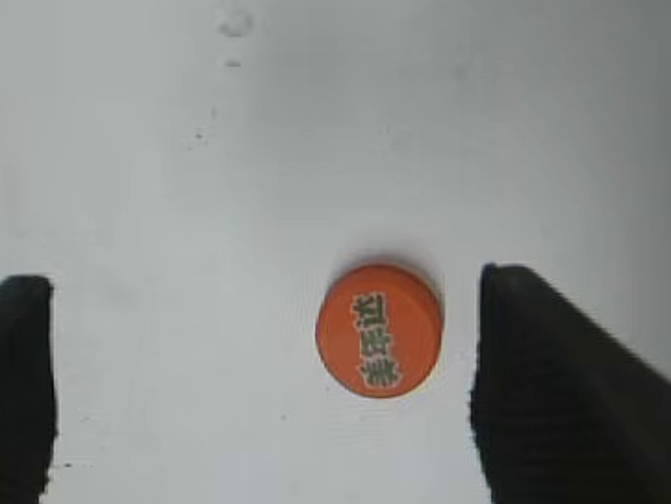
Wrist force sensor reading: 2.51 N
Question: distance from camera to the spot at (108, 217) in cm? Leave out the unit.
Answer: 22.4

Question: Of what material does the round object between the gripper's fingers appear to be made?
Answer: It appears to be made of plastic.

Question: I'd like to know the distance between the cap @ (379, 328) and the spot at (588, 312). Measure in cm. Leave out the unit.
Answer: 4.8

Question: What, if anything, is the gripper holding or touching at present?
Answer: Nothing that can be seen.

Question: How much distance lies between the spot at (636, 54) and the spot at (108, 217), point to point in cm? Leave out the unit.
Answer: 12.9

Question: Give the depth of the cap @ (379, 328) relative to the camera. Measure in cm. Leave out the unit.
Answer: 20.8

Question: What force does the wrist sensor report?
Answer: The wrist sensor reports a force of 2.51 N.

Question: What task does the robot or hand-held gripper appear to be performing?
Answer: It appears to be positioned to pick up a bottle cap from a pale surface.

